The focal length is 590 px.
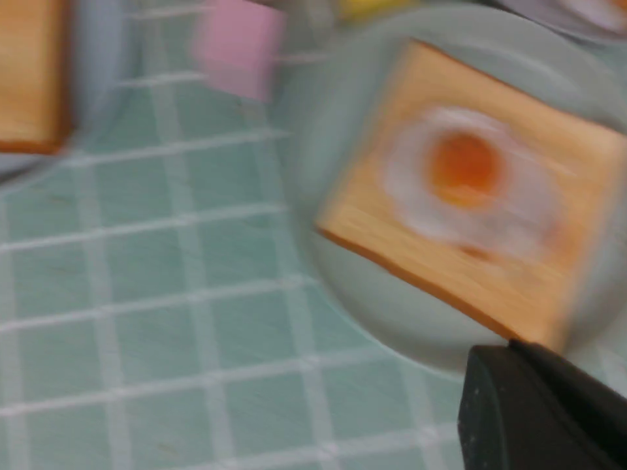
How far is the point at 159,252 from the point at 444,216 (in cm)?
14.5

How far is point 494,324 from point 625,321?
2.56 inches

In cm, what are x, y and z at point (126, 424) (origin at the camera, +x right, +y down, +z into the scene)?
(-9.0, 9.2, 27.9)

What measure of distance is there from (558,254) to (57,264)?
0.814ft

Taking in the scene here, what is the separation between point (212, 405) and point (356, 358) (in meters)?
0.074

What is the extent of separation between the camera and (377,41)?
0.326m

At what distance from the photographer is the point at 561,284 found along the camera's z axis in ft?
0.933

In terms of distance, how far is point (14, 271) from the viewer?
0.296m

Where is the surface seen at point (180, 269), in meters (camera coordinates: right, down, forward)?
(-0.068, 0.018, 0.300)

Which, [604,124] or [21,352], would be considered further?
[604,124]

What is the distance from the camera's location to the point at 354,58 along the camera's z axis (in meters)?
0.325

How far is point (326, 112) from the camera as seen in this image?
32.3 cm

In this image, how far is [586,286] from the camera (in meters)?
0.303

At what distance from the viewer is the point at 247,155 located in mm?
318

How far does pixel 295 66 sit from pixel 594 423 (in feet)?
0.906

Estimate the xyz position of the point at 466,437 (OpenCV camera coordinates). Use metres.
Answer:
(0.029, 0.038, 0.113)

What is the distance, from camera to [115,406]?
0.922 ft

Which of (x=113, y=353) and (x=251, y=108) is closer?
(x=113, y=353)

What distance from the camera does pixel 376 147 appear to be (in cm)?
30.0

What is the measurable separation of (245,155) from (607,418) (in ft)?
0.821
